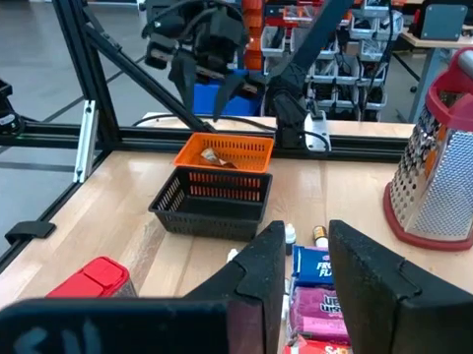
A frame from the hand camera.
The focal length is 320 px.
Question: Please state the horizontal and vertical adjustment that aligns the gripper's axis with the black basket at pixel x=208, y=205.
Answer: left by 11.7 centimetres, down by 16.5 centimetres

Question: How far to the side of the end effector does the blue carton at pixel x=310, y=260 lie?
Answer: right by 2.0 centimetres

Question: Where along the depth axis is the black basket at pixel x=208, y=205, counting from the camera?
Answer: 51.6 centimetres

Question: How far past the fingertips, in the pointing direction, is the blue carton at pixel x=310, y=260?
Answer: 13.2 centimetres

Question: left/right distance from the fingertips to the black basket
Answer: left by 11.7 centimetres

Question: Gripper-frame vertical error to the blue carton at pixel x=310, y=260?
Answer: down by 10.3 centimetres

